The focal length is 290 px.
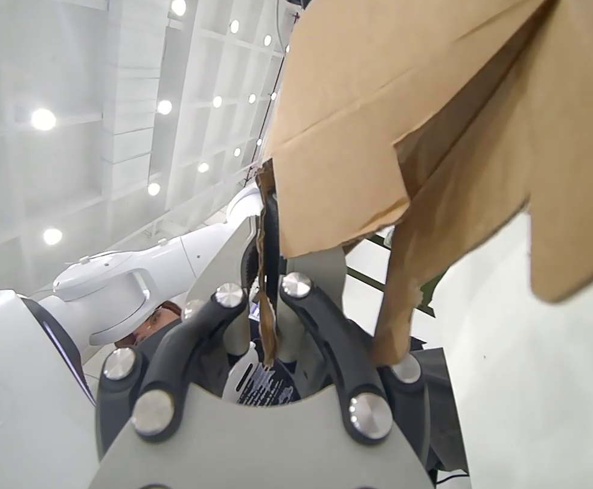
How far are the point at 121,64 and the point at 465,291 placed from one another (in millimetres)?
4858

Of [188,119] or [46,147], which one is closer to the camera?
[46,147]

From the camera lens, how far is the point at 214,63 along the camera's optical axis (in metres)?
4.72

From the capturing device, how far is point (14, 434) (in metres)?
0.23

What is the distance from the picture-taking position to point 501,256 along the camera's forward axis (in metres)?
0.40

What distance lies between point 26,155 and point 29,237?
3.704 ft

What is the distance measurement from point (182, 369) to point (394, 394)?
0.05m

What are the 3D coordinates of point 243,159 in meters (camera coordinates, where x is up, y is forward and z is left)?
(2.081, 6.767, 1.322)

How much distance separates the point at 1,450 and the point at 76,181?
15.797 ft

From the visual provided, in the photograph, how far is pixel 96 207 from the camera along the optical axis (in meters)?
4.20

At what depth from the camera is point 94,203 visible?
413.6 cm

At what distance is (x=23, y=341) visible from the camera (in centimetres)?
27.8

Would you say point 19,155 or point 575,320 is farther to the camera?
point 19,155

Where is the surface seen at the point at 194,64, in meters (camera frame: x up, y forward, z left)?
(3.015, 4.389, 1.727)

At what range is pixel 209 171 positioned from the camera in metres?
6.01

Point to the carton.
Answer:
(410, 58)

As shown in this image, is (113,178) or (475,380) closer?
(475,380)

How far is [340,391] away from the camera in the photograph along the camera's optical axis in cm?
6.6
